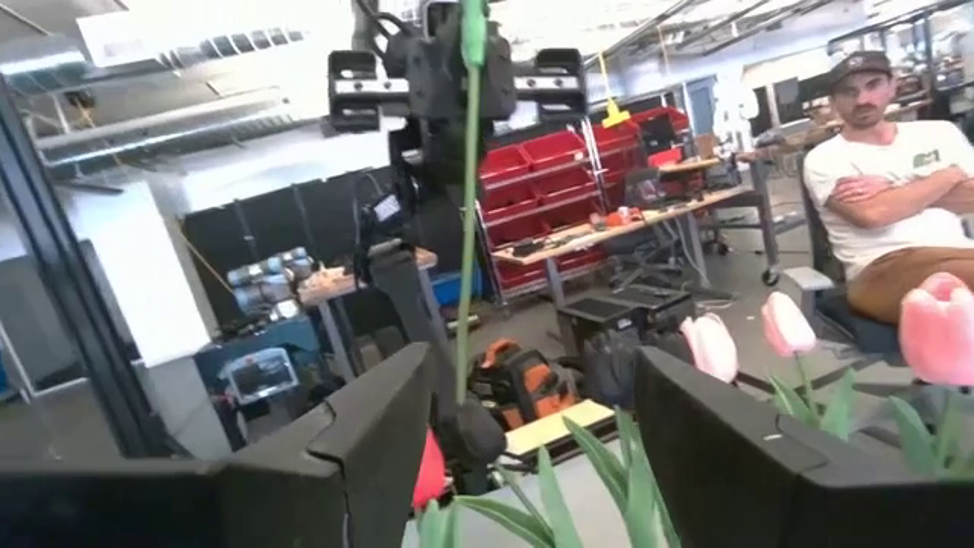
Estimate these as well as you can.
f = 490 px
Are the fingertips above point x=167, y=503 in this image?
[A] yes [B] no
[A] yes
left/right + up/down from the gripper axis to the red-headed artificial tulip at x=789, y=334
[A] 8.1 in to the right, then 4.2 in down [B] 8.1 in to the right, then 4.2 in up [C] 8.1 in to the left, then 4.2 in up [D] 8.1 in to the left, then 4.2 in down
[A] 8.1 in to the right, then 4.2 in down
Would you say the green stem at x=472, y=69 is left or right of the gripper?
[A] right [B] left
[B] left
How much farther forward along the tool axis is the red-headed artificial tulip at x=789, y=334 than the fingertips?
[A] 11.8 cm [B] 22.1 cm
[B] 22.1 cm
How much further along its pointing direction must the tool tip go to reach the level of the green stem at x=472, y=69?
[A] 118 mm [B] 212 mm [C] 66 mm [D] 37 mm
[B] 212 mm
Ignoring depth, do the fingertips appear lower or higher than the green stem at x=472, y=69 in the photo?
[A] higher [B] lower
[B] lower
